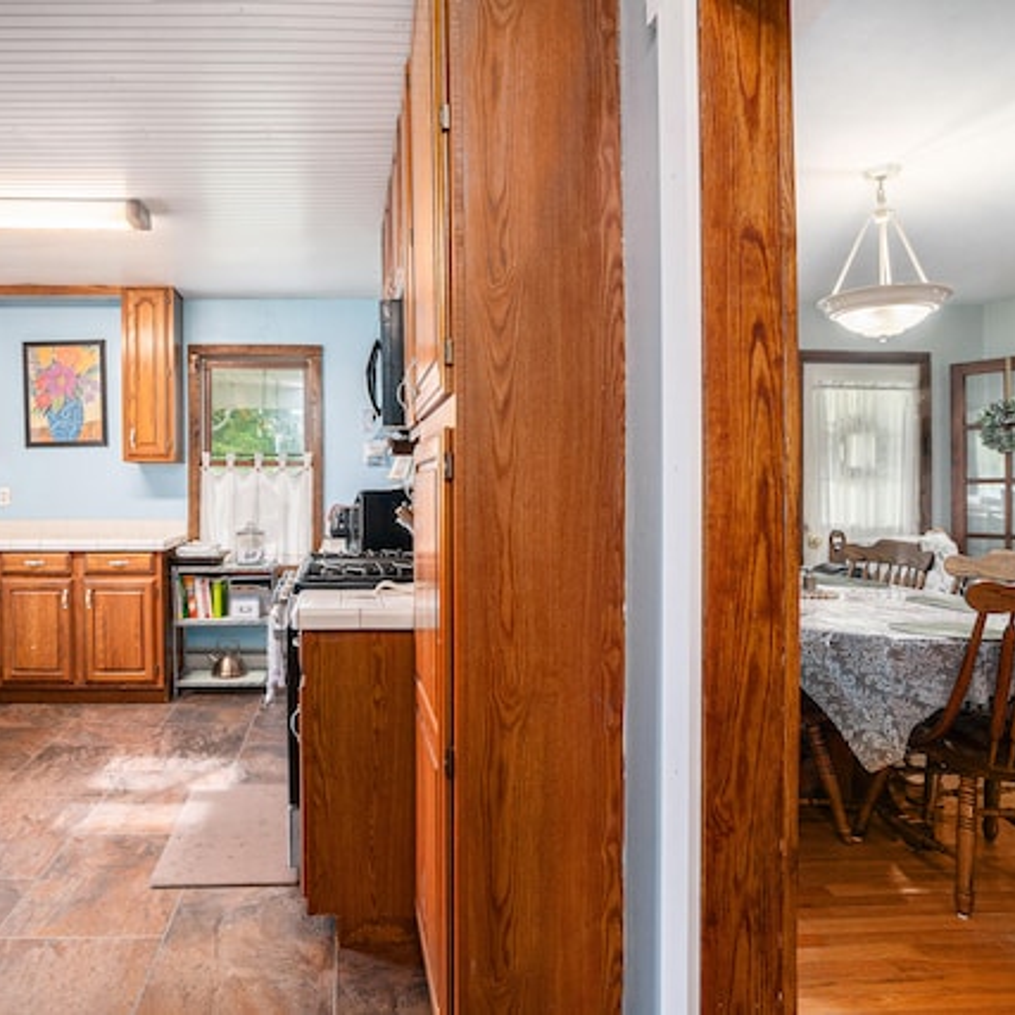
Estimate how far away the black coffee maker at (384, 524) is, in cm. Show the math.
Opposite edges: (348, 541), (412, 540)
Real size ≈ 30.0 cm
Apparent size = √((412 − 348)² + (541 − 540)²) = 64 px
Focal length ≈ 740 px
Depth = focal length × real size ÷ apparent size = 740 × 30.0 ÷ 64 = 346.9 cm
